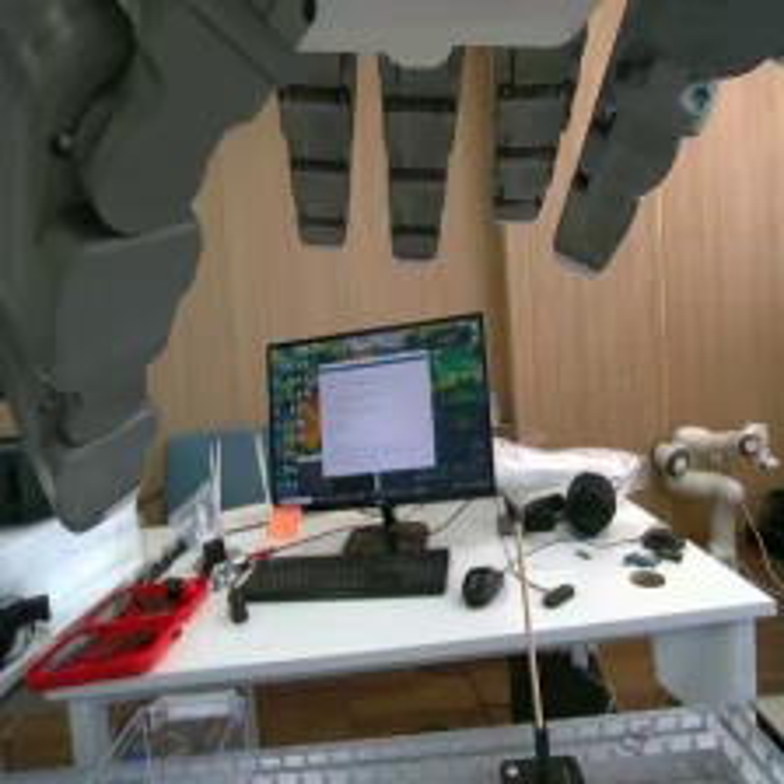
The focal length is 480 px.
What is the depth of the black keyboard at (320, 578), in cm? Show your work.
Real span ≈ 41.9 cm
Edges: (246, 582), (445, 572)
Span in pixels = sqrt((445 - 246)^2 + (582 - 572)^2) = 199 px
Depth = focal length * real span / span in pixels = 480 * 41.9 / 199 = 101.1 cm
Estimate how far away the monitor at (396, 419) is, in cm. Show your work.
Real span ≈ 51.9 cm
Edges: (272, 428), (488, 414)
Span in pixels = sqrt((488 - 272)^2 + (428 - 414)^2) = 216 px
Depth = focal length * real span / span in pixels = 480 * 51.9 / 216 = 115.3 cm
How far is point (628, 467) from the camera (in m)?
1.17
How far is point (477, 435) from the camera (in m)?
1.08
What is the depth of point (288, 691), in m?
2.13
